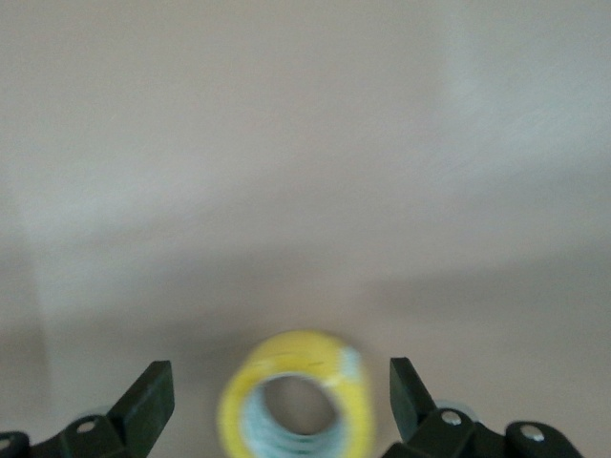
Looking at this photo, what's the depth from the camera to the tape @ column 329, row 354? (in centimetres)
27.0 cm
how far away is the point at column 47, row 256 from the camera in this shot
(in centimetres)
33.2 cm
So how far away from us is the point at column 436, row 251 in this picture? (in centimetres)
28.9 cm
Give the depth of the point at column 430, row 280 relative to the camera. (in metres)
0.291 m
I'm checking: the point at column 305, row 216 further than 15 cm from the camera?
yes
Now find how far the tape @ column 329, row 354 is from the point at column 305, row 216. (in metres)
0.108 m
